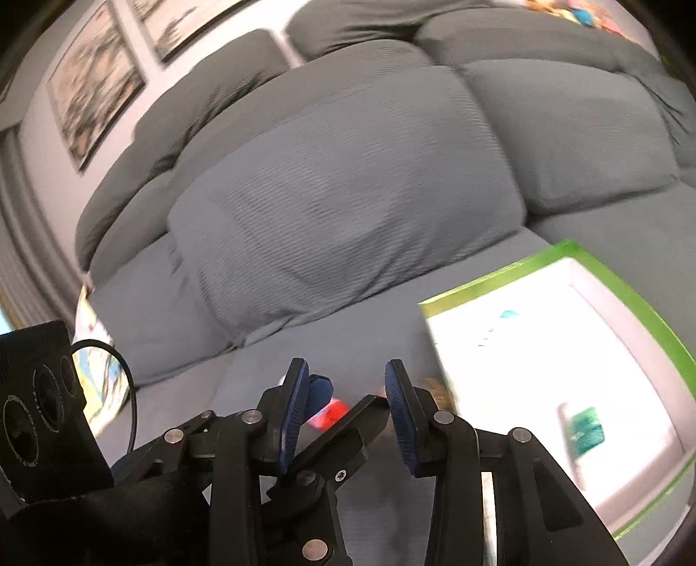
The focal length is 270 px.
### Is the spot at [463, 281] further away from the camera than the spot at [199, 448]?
Yes.

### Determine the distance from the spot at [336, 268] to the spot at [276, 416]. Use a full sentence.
Going straight from the spot at [336, 268] to the spot at [276, 416] covers 360 mm.

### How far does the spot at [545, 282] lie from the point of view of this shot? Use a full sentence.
Along the camera's viewing axis, the spot at [545, 282] is 232 mm out.

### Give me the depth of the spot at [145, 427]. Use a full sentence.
In this image, the depth of the spot at [145, 427] is roughly 445 mm.

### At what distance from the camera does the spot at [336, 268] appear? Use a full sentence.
The spot at [336, 268] lies at roughly 423 mm from the camera.

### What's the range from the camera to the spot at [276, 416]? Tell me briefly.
The scene depth at the spot at [276, 416] is 72 mm.

